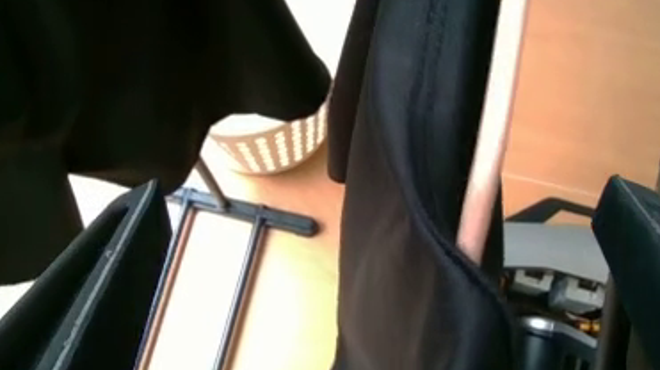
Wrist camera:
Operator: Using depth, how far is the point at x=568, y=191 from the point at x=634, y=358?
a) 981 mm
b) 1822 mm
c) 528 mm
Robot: a
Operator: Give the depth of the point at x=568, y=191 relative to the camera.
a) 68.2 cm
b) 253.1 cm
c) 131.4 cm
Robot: c
